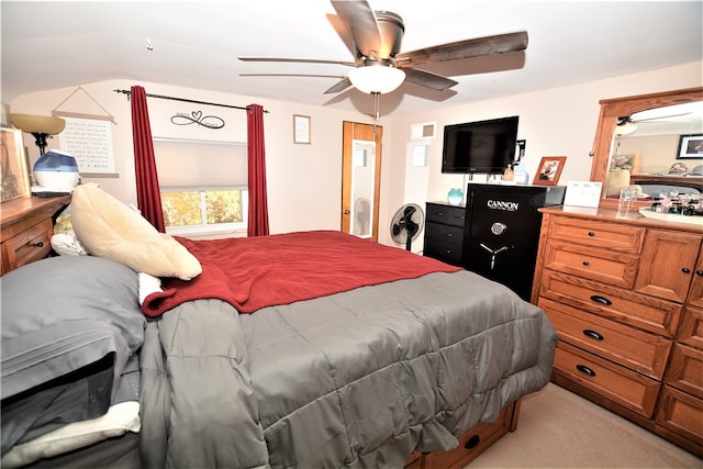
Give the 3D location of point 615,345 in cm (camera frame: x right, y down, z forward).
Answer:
(176, 74, 204)

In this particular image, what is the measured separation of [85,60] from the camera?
2.24 meters

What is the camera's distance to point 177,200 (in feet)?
11.5

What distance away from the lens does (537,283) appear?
250cm

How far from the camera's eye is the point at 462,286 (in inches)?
69.8

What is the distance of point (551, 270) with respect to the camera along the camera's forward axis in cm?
239

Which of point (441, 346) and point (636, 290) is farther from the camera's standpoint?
point (636, 290)

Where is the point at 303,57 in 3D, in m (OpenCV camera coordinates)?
(-0.35, -1.30, 2.26)

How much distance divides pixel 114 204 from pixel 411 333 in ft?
4.65

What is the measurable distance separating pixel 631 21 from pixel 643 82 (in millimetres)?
1174

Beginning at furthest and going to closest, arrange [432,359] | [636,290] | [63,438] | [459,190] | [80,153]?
[459,190] > [80,153] > [636,290] > [432,359] > [63,438]

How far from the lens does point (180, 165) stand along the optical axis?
11.2 ft

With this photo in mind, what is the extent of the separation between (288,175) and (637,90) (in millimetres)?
3557

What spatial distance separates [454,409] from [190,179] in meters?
3.43

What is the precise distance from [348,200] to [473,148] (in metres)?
1.89

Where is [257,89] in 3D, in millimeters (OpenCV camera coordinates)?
(-1003, -1549, 3270)

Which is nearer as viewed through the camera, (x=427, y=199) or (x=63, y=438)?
(x=63, y=438)

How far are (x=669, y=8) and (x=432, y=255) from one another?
9.24 feet

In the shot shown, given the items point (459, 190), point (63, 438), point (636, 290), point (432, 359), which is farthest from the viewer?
point (459, 190)

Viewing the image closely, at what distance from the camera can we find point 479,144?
362 cm

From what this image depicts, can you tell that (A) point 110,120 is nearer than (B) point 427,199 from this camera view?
Yes

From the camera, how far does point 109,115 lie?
9.73ft

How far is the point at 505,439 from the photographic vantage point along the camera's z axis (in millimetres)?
1843
